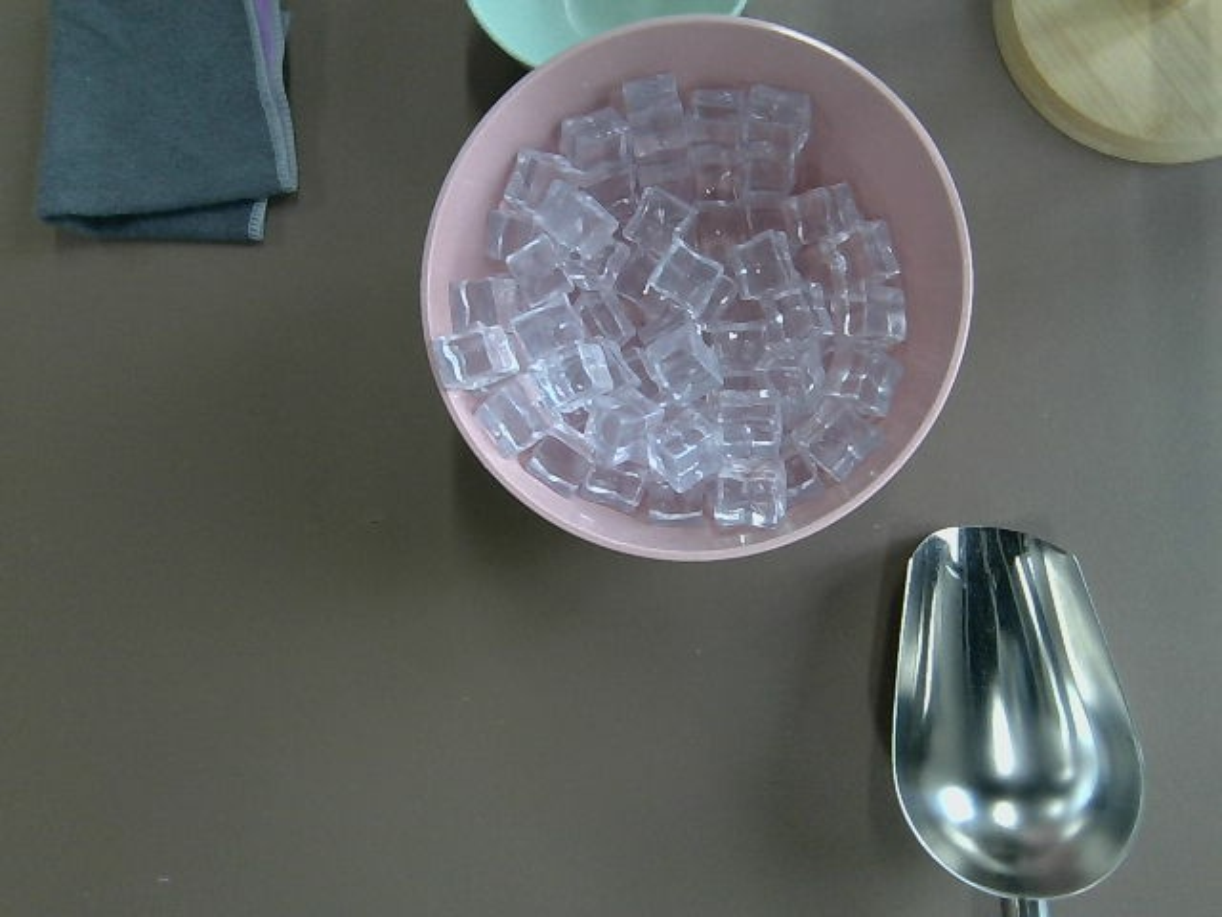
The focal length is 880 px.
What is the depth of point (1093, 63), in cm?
39.1
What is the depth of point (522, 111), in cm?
33.7
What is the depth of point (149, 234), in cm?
43.9
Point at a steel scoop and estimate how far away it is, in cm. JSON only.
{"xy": [1016, 753], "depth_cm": 36.7}
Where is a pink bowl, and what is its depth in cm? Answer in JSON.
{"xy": [871, 144], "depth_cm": 33.6}
